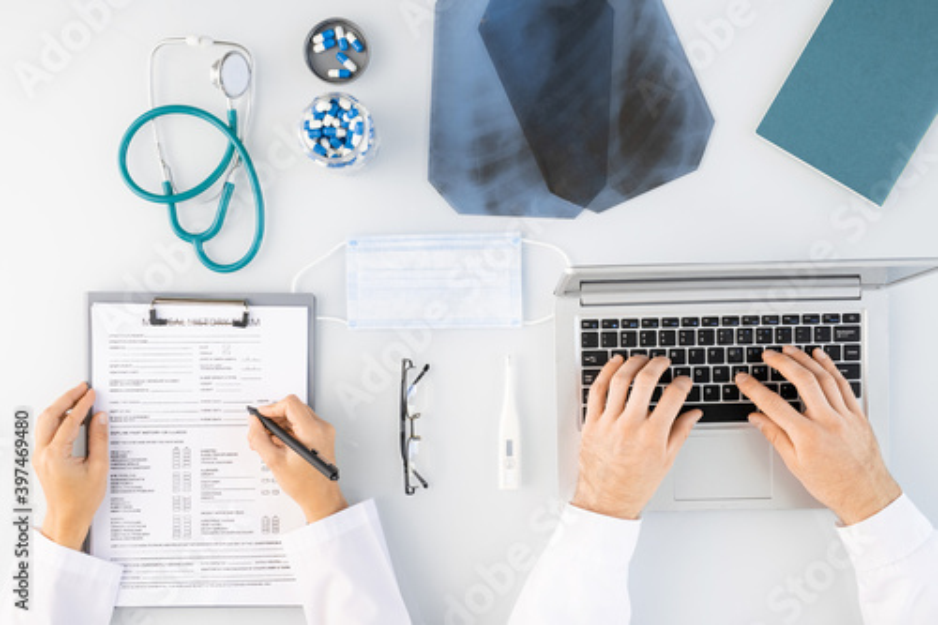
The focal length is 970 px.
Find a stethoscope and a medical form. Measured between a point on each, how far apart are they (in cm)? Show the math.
Stethoscope: pixel (229, 164), depth: about 96.1 cm
Medical form: pixel (196, 453), depth: about 97.2 cm
Offset across the image: about 29.1 cm
Depth offset = 97.2 - 96.1 = 1.1 cm
Total distance = sqrt(offset across the image^2 + depth offset^2) = sqrt(29.1^2 + 1.1^2) = 29.1 cm
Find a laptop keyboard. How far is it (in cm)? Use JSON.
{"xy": [723, 351], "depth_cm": 92.8}
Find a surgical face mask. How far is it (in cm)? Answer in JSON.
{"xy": [436, 282], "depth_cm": 97.1}
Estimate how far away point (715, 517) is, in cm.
96.7
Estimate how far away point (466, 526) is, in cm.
97.0
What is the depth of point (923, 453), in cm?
96.8
